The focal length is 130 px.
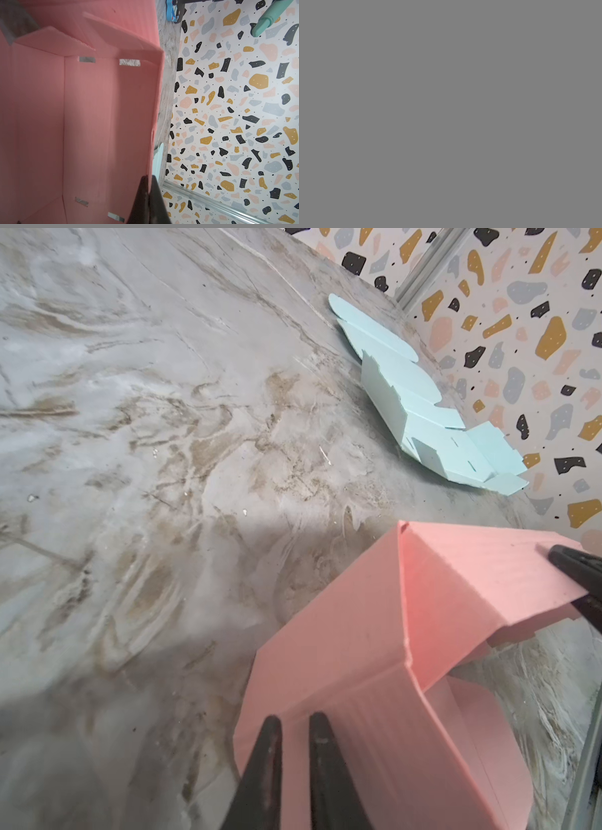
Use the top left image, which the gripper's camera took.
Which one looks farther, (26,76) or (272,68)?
(272,68)

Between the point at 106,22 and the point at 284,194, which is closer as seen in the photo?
the point at 106,22

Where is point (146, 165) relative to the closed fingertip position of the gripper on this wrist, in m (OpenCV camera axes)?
(-0.001, -0.005, 0.016)

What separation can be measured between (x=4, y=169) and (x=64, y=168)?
0.186ft

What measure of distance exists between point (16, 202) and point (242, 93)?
2.228ft

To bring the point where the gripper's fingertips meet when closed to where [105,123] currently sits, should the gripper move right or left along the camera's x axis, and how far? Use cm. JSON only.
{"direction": "left", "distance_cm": 4.1}

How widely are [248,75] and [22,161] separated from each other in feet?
2.20

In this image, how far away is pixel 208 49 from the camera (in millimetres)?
540

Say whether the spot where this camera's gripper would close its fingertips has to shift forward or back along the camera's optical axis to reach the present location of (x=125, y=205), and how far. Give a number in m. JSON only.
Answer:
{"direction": "forward", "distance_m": 0.035}

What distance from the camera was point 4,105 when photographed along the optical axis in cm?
8.8

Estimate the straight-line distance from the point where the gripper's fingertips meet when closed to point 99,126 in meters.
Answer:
0.07

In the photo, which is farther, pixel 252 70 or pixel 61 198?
pixel 252 70

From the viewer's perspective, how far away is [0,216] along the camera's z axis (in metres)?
0.10

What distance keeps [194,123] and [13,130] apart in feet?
2.12

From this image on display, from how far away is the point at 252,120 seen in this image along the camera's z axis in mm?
547

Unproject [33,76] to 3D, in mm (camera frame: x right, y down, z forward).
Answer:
(-94, -27, 101)

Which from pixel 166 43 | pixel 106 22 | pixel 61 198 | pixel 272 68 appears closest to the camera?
pixel 106 22

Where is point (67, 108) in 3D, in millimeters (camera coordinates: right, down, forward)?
(-86, -4, 132)

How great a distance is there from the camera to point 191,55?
56.9 cm

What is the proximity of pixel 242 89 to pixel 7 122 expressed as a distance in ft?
2.19

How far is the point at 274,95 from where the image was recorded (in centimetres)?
49.7

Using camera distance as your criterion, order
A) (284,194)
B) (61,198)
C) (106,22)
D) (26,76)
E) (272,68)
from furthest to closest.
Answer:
(284,194)
(272,68)
(61,198)
(26,76)
(106,22)

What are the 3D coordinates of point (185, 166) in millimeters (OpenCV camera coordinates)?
(208, 292, 729)

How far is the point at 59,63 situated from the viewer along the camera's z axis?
0.389 feet

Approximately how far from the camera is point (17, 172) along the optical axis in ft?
0.33

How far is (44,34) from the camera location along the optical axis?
0.08 metres

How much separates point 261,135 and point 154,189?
67.5 centimetres
